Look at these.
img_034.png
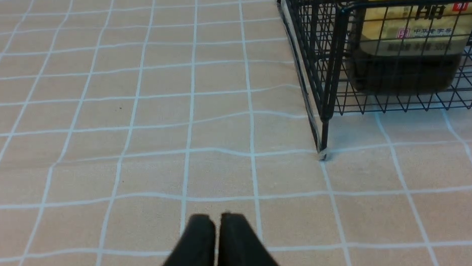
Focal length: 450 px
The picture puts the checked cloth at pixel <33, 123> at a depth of 14.1in.
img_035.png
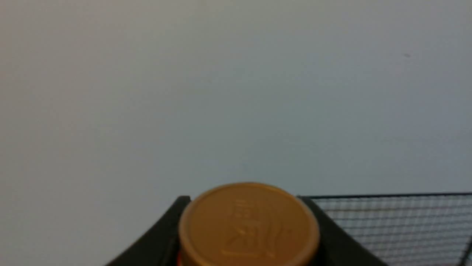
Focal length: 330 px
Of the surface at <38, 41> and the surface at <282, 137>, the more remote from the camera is the surface at <282, 137>.
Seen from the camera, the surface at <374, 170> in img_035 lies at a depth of 20.1in.
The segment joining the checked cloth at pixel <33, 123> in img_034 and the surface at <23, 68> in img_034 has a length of 3.5in.
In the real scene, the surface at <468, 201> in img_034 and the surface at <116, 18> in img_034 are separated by 14.7in, point to point.
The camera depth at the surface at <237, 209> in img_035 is 3.4in.
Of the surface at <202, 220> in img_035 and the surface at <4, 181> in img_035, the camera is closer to the surface at <202, 220> in img_035.
